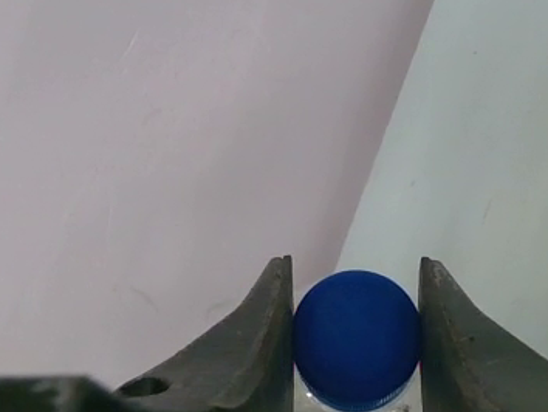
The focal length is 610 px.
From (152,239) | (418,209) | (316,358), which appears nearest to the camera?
(316,358)

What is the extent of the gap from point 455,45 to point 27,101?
1.632 feet

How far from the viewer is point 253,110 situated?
0.80m

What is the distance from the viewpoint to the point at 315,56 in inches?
32.00

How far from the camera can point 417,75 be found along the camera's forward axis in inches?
30.63

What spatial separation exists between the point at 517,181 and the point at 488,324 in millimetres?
504

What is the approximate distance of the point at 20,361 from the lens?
2.472ft

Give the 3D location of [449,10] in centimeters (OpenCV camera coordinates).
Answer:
(22.6, -25.3, 75.6)

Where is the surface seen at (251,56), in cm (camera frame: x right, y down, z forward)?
(-2.7, -19.0, 78.3)

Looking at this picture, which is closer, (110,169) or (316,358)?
(316,358)

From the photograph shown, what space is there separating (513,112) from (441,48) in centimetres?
19.0

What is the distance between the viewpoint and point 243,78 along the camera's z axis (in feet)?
2.57

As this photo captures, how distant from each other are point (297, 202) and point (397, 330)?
0.71 meters

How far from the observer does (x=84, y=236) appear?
754mm

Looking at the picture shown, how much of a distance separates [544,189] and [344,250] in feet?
1.09

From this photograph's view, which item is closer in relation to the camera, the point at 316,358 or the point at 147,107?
the point at 316,358

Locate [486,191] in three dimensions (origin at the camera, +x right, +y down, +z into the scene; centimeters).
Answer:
(21.6, -1.5, 59.3)

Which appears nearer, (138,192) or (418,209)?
(418,209)

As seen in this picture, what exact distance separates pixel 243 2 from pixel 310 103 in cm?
15.3

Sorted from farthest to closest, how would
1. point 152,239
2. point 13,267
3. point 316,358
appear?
1. point 152,239
2. point 13,267
3. point 316,358

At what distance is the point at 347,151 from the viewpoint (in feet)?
2.80

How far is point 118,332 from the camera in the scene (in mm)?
787

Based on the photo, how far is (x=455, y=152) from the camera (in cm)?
65.8
